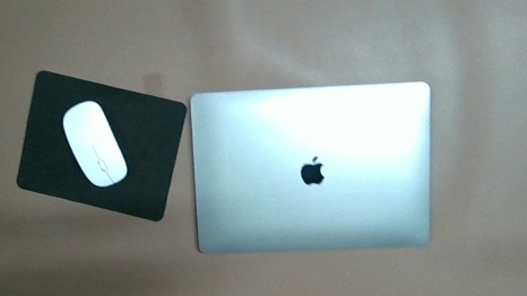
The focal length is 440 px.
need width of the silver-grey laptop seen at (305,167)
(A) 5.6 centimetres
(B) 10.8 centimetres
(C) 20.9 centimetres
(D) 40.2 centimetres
C
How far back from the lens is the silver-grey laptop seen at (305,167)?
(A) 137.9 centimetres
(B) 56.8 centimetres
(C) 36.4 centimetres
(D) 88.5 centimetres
B
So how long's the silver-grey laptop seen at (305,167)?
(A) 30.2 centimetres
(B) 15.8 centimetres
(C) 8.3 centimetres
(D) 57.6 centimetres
A
